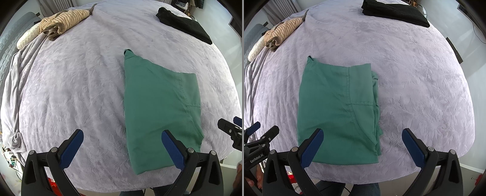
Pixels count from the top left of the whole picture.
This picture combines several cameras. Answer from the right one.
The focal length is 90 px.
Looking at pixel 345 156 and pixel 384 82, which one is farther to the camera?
pixel 384 82

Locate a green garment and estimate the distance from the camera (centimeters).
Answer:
[338, 108], 26.8 centimeters

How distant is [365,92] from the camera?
0.28 metres

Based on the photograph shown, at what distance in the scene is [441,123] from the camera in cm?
23.2

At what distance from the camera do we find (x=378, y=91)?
0.28 m

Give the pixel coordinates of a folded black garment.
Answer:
[395, 12]

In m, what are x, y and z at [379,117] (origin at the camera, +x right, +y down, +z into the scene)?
(0.047, 0.040, 0.253)

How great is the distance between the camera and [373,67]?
0.30 m

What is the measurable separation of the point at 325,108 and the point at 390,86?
21.5 cm

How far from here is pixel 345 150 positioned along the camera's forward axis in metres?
0.24

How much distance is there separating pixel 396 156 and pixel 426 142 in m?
0.10

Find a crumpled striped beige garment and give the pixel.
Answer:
(282,30)

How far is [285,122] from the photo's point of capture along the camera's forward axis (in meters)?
0.29

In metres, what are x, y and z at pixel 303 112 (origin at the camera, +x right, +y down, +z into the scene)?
(-0.207, 0.035, 0.276)

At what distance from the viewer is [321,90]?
0.30 meters

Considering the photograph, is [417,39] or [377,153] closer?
[377,153]

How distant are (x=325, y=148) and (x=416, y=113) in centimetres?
29.3

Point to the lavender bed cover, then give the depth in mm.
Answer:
[417, 84], 273 mm

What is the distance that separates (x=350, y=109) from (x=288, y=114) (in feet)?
0.93

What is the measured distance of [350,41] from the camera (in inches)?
12.88
